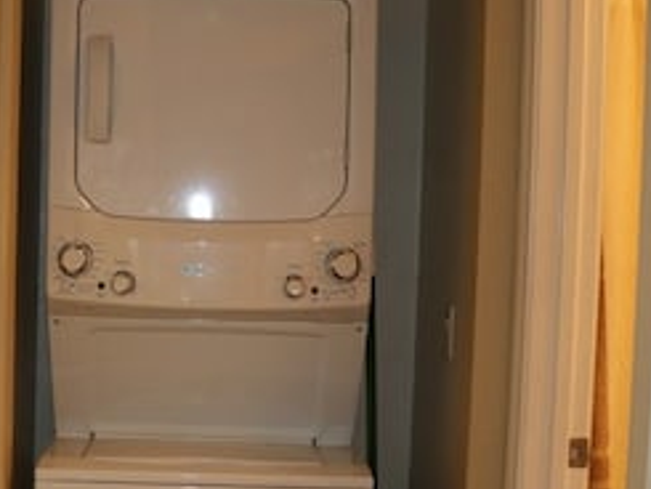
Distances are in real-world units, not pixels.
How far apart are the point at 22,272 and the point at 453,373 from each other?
39.2 inches

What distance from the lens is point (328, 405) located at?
7.94 feet

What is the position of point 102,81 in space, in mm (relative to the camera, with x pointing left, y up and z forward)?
(453, 333, 2217)

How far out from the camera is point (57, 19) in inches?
88.0

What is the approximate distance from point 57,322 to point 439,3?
116cm

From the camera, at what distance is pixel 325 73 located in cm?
230

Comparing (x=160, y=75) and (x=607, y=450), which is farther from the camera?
(x=607, y=450)

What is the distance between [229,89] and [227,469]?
2.52 ft

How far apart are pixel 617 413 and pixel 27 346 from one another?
1.53m

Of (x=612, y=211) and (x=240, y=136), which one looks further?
(x=612, y=211)

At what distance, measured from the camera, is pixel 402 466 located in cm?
294

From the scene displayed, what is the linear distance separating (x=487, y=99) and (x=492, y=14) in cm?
15

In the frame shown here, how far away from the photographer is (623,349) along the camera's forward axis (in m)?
2.99

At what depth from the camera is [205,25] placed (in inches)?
89.2

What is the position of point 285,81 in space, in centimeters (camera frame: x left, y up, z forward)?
(9, 33, 229)

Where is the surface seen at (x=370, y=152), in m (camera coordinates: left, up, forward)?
(-0.09, 0.19, 2.33)

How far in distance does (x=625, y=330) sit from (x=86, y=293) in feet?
4.83

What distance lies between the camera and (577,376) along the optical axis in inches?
81.9

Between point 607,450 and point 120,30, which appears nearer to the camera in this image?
point 120,30

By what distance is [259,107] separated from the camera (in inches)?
89.6

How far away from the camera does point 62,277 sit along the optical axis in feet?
7.21
